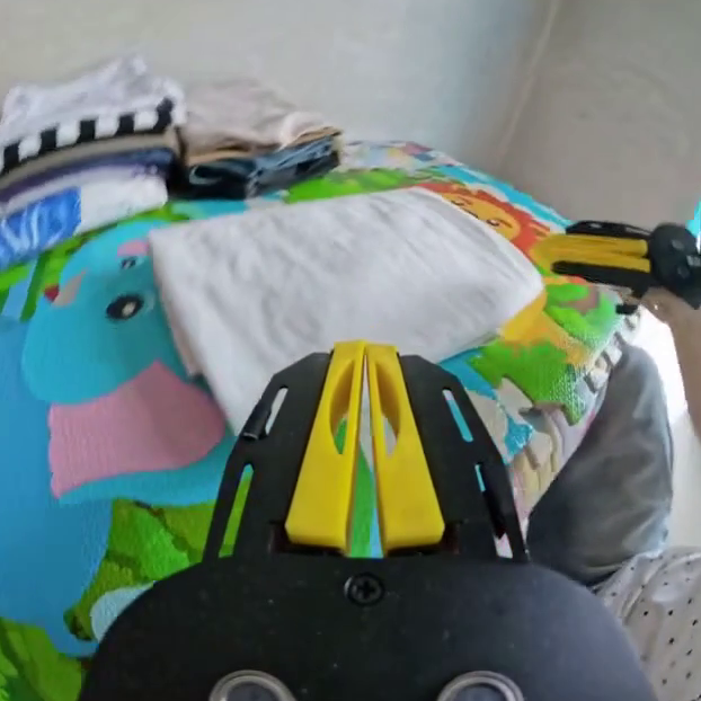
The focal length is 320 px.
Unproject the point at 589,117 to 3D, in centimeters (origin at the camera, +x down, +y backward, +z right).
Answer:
(-150.2, -131.4, 151.5)

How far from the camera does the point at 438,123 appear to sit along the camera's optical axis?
142.5 centimetres

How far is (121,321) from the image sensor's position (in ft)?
1.285

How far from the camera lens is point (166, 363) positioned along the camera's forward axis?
359mm

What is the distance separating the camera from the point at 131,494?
0.251 m

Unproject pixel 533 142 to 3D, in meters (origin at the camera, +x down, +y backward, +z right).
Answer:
(-1.464, -1.693, 1.266)

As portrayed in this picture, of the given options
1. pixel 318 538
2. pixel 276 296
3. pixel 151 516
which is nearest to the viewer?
pixel 318 538

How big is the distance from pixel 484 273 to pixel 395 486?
0.452m

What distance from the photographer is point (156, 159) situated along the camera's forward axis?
1.851 ft

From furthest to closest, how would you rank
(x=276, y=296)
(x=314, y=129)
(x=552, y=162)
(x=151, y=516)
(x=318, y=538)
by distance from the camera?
(x=552, y=162)
(x=314, y=129)
(x=276, y=296)
(x=151, y=516)
(x=318, y=538)

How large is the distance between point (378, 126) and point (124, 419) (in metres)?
1.535

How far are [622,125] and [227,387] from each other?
245.1 centimetres

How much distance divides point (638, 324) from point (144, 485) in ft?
3.169

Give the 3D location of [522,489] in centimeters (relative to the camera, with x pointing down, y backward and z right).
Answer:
(16.7, -32.0, 20.0)

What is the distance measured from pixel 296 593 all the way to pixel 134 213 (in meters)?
0.783

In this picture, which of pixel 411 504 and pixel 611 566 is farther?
pixel 611 566

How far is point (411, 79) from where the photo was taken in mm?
1135

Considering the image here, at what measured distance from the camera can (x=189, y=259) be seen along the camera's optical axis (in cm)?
37.3

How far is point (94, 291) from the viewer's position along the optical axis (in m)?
0.424

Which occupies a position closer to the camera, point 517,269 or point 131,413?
point 131,413

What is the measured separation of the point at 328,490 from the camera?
7.1cm

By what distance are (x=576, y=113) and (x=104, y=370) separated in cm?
258.2

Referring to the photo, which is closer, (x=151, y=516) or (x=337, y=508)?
(x=337, y=508)
